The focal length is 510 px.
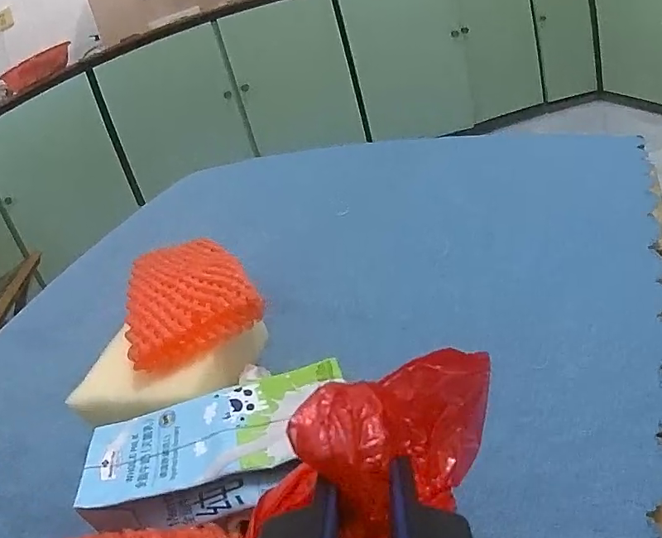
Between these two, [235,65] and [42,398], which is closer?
[42,398]

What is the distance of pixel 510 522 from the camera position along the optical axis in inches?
6.04

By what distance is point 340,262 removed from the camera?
1.128ft

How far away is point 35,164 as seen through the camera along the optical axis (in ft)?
4.720

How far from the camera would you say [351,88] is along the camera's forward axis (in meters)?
1.804

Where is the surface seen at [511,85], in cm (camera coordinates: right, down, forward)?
(77.6, -83.8, 205.0)

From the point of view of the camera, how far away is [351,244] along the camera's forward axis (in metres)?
0.363

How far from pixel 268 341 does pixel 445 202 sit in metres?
0.182

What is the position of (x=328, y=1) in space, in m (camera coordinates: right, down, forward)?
(-0.022, -0.965, 1.637)

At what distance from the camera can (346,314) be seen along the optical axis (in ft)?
0.953

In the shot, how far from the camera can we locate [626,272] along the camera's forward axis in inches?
9.88

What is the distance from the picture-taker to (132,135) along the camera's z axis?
5.135 feet

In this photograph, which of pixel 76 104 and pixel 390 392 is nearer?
pixel 390 392

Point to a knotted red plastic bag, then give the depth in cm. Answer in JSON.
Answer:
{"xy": [362, 469], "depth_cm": 10.3}

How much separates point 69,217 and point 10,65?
80.3 centimetres

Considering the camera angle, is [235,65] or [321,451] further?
[235,65]

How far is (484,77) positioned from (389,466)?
2.162 m

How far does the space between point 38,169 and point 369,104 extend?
1199 millimetres
